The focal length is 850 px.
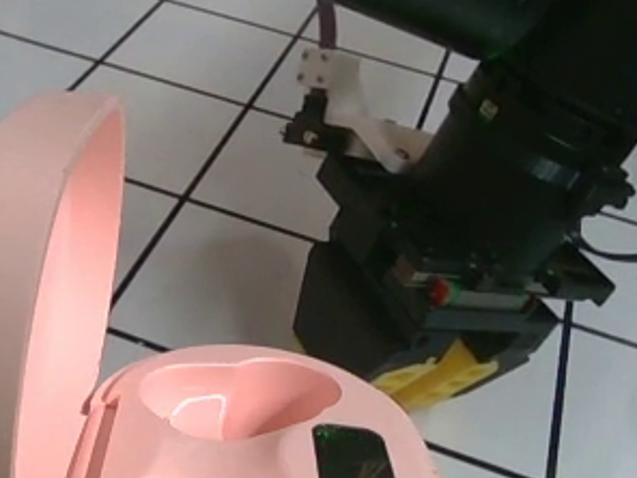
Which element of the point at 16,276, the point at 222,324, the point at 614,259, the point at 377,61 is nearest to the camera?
the point at 16,276

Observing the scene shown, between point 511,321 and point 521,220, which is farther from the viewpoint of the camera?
point 511,321

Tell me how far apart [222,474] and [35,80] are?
18.11 inches

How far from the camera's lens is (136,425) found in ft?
0.30

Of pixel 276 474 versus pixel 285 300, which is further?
pixel 285 300

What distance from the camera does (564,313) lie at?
0.43 m

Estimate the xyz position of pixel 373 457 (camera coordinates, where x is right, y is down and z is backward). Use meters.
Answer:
(0.006, 0.024, -0.093)

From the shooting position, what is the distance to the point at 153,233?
0.42 metres

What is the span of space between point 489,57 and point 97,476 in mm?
200

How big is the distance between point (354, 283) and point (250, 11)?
1.165ft

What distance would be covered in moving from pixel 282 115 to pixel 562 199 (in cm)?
26.9

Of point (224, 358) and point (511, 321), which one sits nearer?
point (224, 358)

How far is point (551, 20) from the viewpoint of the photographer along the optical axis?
258 millimetres

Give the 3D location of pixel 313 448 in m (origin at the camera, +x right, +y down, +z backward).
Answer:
(-0.001, 0.023, -0.092)

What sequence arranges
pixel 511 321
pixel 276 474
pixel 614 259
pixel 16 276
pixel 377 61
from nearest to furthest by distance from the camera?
1. pixel 16 276
2. pixel 276 474
3. pixel 511 321
4. pixel 614 259
5. pixel 377 61

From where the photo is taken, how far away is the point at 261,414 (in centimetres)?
11.0

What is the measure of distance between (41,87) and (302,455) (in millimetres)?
451

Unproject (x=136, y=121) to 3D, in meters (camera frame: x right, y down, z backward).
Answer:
(-0.105, -0.067, -0.485)

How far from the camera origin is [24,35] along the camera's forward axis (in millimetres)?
536

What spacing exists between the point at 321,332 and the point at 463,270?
67 millimetres

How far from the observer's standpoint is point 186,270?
40.2 centimetres

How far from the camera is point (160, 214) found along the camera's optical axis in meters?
0.43

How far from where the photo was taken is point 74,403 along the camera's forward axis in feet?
0.31
